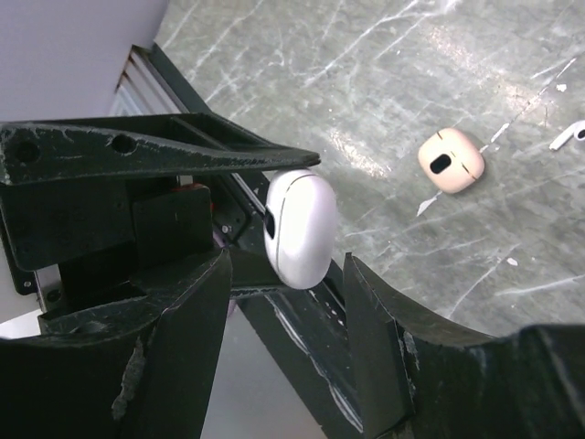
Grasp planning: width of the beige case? 44 mm
